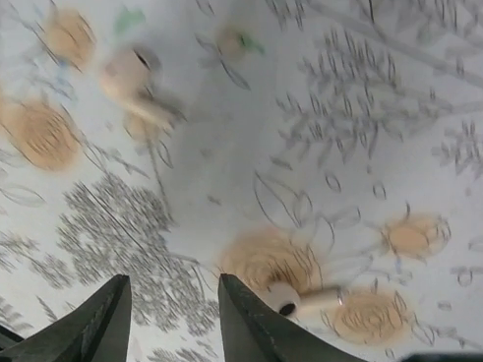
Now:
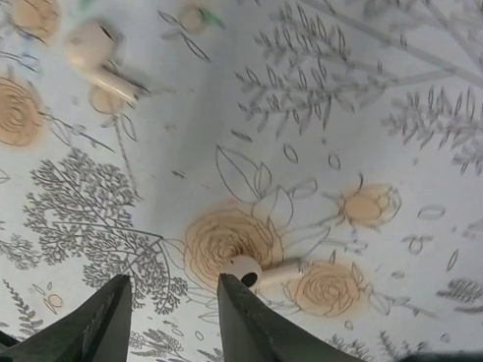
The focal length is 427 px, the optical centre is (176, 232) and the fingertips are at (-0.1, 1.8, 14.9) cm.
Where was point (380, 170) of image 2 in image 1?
[429, 200]
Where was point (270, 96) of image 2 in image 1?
[312, 124]
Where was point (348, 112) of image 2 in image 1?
[396, 141]
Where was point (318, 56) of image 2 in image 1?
[365, 83]
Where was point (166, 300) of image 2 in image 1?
[201, 323]
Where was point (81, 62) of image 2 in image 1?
[116, 90]
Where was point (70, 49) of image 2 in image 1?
[104, 77]
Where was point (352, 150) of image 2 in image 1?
[400, 179]
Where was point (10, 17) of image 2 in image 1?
[45, 44]
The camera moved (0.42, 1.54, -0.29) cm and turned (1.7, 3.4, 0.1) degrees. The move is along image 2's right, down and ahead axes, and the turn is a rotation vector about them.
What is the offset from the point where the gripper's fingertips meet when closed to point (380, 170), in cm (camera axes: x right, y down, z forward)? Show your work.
Match in image 1: (429, 200)
Lens distortion: small
Corrected for the turn = (429, 200) rotated by (-1.7, -3.4, -0.1) degrees = (395, 213)
Shift in y = 213 - 170 = 43 px
Pixels from centre = 213 - 232 = -19 px
Depth = (focal length * move down - pixels from centre * move ahead) / shift = (427 * 1.54 - (-19) * (-0.29)) / 43 = (657.58 - 5.51) / 43 = 652.07 / 43 = 15.2 cm
Right of the camera = (x - centre x) * depth / focal length = (380 - 176) * 15.2 / 427 = 7.3 cm
Down from the camera = (y - centre y) * depth / focal length = (170 - 232) * 15.2 / 427 = -2.2 cm
From the fingertips = (right, down, depth) - fingertips = (7.3, -2.2, 15.2) - (-0.1, 1.8, 14.9) = (7.4, -4.0, 0.3) cm
Would closing now pinch that exact spot? no
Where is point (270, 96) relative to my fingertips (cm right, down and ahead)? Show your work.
Match in image 1: (312, 124)
Lens distortion: small
Corrected for the turn = (312, 124) rotated by (-1.7, -3.4, -0.1) degrees = (284, 139)
Shift in y = 139 - 96 = 43 px
Pixels from centre = 139 - 232 = -93 px
Depth = (focal length * move down - pixels from centre * move ahead) / shift = (427 * 1.54 - (-93) * (-0.29)) / 43 = (657.58 - 26.97) / 43 = 630.61 / 43 = 14.7 cm
Right of the camera = (x - centre x) * depth / focal length = (270 - 176) * 14.7 / 427 = 3.2 cm
Down from the camera = (y - centre y) * depth / focal length = (96 - 232) * 14.7 / 427 = -4.7 cm
From the fingertips = (right, down, depth) - fingertips = (3.2, -4.7, 14.7) - (-0.1, 1.8, 14.9) = (3.3, -6.5, -0.2) cm
Would closing now pinch that exact spot? no
